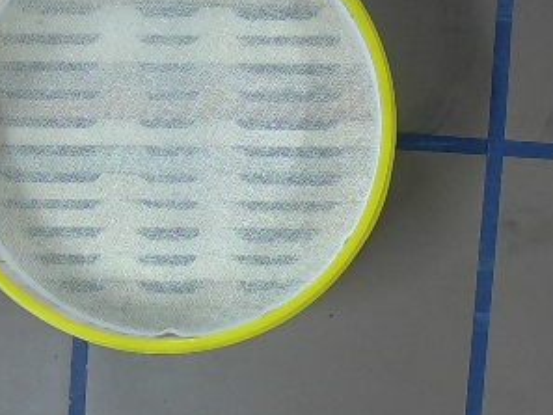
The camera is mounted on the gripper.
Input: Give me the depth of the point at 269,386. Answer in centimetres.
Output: Roughly 53.2 centimetres.
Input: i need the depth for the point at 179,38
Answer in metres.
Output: The camera is 0.446 metres from the point at 179,38.
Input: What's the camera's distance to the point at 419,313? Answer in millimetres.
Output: Around 521 millimetres.
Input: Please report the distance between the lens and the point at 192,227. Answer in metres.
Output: Estimated at 0.444 metres.
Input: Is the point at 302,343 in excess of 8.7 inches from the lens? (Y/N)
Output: Y
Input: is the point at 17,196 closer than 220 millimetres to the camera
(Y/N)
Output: N
